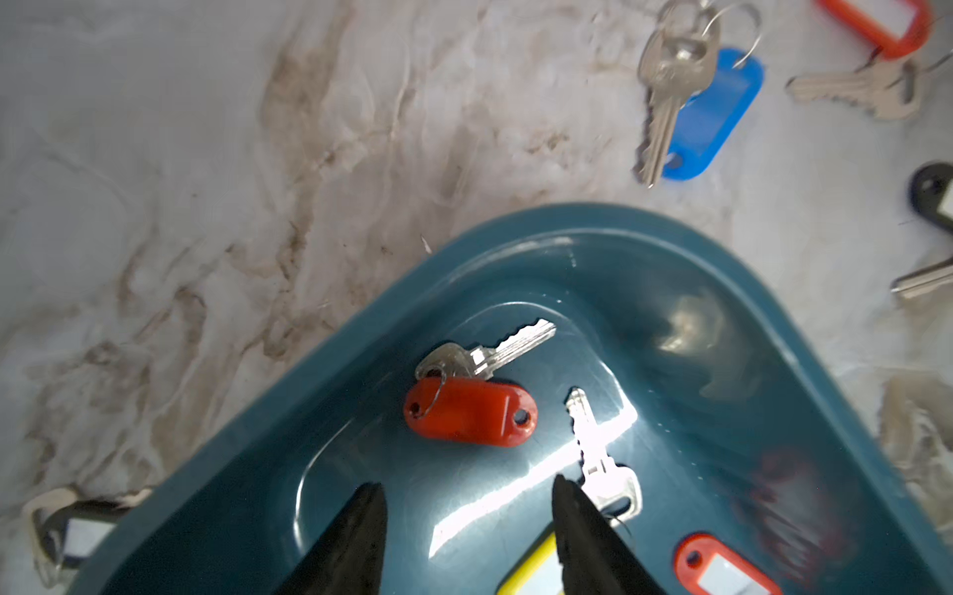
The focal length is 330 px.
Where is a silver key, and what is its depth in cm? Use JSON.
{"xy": [451, 360], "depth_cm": 11.9}
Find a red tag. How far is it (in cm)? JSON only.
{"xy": [481, 412], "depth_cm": 11.5}
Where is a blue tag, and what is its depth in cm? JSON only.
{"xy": [713, 112], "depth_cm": 11.8}
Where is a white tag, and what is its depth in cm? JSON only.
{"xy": [719, 573], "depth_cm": 12.7}
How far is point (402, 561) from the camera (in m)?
0.123
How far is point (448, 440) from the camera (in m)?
0.121
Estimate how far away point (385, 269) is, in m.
0.119
